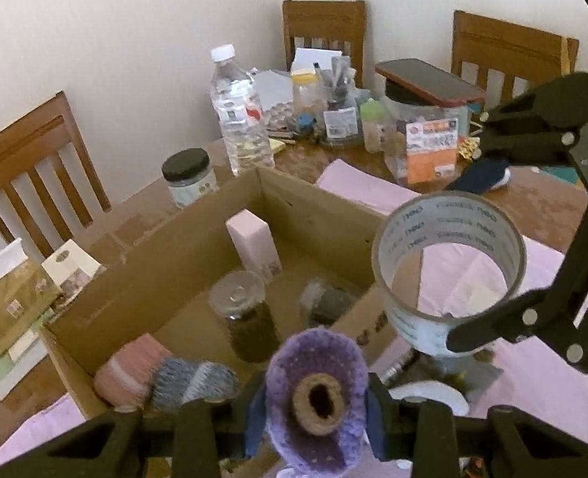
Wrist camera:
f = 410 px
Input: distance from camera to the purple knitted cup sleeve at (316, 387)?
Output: Its depth is about 12.7 centimeters.
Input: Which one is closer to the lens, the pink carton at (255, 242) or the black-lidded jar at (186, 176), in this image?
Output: The pink carton sits closer.
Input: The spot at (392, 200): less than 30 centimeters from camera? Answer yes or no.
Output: No.
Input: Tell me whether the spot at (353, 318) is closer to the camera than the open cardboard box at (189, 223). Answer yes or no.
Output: Yes.
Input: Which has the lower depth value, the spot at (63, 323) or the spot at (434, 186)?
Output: Going with the spot at (63, 323).
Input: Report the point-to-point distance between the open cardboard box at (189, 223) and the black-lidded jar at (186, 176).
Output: Estimated: 15.9 centimeters.
